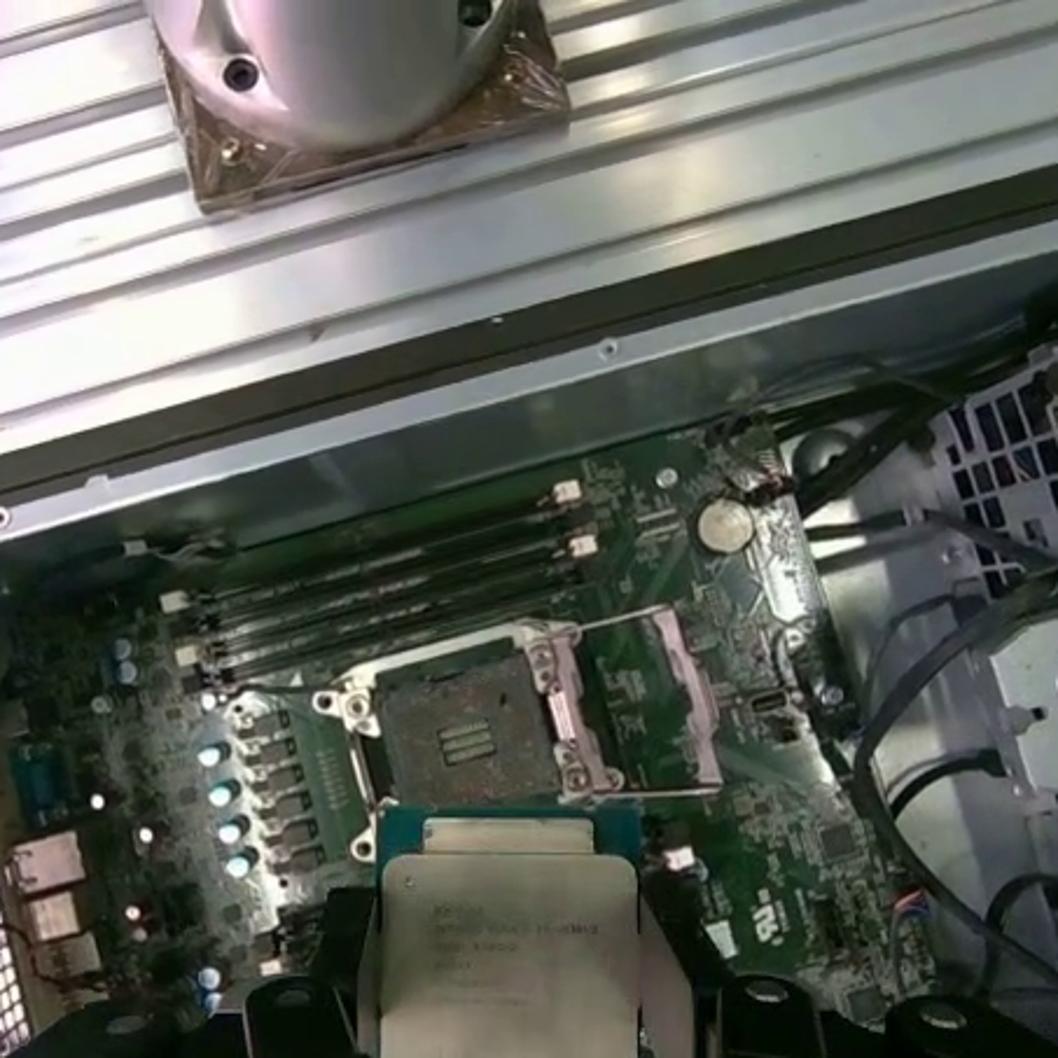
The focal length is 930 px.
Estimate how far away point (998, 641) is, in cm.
26.5
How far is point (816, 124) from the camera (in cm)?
37.6
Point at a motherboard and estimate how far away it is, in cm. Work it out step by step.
Location: (601, 629)
Edges: (26, 907), (852, 708)
Apparent span = √((852 - 26)² + (907 - 708)²) = 850 px
Physical span ≈ 30.1 cm
Depth = focal length · physical span / apparent span = 930 · 30.1 / 850 = 32.9 cm
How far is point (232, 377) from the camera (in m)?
0.37
